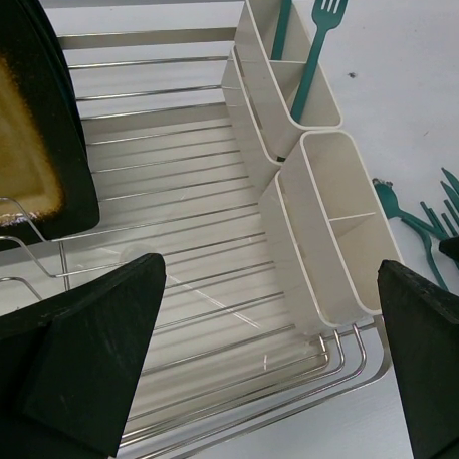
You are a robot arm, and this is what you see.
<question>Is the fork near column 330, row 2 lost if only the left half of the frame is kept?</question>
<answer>yes</answer>
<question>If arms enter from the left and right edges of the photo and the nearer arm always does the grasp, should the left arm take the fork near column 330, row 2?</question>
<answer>no</answer>
